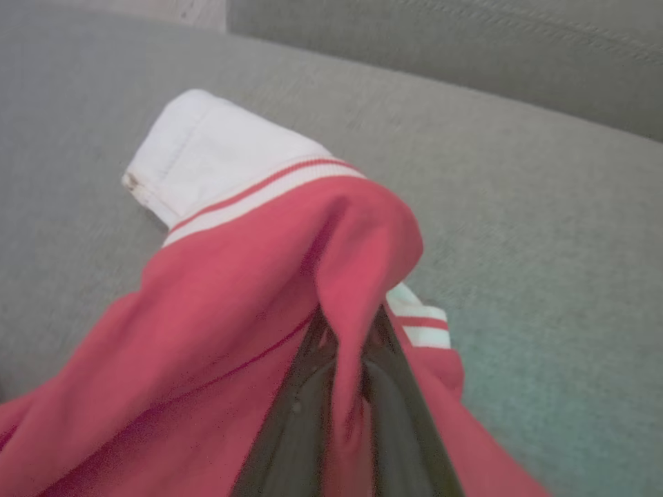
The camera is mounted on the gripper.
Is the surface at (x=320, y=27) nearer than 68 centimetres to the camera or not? yes
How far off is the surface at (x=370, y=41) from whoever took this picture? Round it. about 27 centimetres
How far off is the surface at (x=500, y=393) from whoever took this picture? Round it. about 11 centimetres
